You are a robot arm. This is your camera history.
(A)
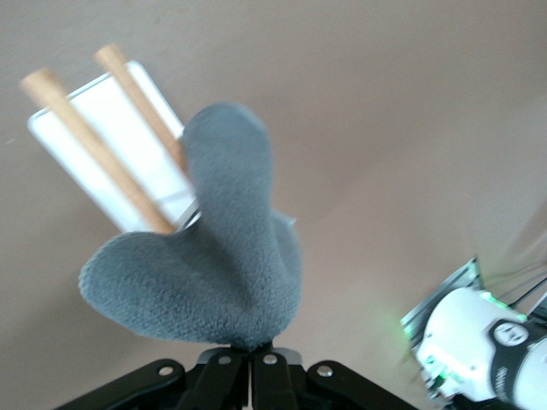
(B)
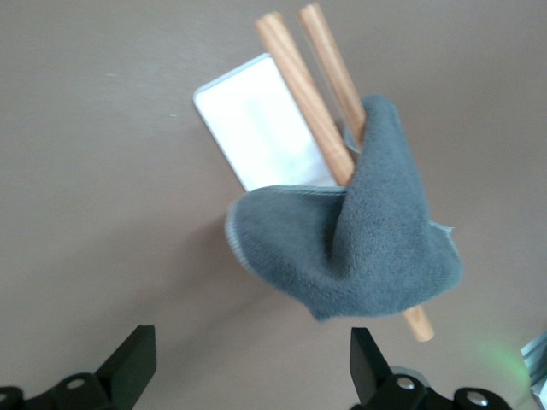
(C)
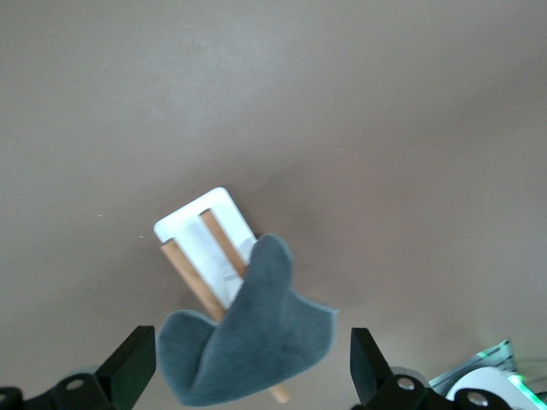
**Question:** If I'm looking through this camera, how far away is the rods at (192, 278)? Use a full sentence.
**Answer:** In this image, the depth of the rods at (192, 278) is roughly 0.323 m.

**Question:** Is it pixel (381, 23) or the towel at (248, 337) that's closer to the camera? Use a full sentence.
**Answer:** Between pixel (381, 23) and the towel at (248, 337), the lens is nearest to the towel at (248, 337).

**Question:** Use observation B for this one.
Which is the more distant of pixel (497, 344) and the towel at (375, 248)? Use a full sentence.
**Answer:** Ranking pixel (497, 344) and the towel at (375, 248) by depth, the farther comes out as pixel (497, 344).

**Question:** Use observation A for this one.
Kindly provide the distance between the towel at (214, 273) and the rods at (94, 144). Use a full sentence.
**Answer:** Going straight from the towel at (214, 273) to the rods at (94, 144) covers 0.114 m.

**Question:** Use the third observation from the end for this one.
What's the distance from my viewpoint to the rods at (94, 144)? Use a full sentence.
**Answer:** Looking through the camera, the rods at (94, 144) are about 0.191 m away.

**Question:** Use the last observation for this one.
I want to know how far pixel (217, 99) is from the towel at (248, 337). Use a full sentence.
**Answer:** As the crow flies, pixel (217, 99) to the towel at (248, 337) is 0.282 m.

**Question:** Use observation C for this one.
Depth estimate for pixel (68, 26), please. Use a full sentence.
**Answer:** Seen from the camera, pixel (68, 26) lies at a depth of 0.361 m.

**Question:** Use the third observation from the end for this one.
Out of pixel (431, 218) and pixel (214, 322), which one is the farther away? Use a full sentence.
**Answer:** Comparing how far pixel (431, 218) and pixel (214, 322) are from the camera, the farther is pixel (431, 218).

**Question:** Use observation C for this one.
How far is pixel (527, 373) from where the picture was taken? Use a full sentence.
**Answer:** Pixel (527, 373) is at a depth of 0.664 m.

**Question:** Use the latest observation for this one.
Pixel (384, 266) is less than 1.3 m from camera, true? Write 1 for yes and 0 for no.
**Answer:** 1

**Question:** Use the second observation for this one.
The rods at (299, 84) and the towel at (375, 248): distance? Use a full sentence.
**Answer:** The 3D distance between the rods at (299, 84) and the towel at (375, 248) comes to 0.097 m.

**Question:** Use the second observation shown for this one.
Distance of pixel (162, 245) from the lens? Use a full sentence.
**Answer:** The camera's distance to pixel (162, 245) comes out to 0.293 m.

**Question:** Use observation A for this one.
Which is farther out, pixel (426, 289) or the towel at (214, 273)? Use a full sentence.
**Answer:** Checking pixel (426, 289) against the towel at (214, 273), the farther from the camera turns out to be pixel (426, 289).

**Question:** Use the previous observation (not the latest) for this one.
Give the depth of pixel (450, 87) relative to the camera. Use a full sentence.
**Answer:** The estimated depth of pixel (450, 87) from the camera is 0.374 m.

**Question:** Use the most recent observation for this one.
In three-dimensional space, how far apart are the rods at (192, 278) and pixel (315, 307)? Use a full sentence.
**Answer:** Pixel (315, 307) lies at a distance from the rods at (192, 278) of about 0.204 m.

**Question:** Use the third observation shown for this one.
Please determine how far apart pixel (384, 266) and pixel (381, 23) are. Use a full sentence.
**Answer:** A straight line from pixel (384, 266) to pixel (381, 23) would be 0.350 m long.

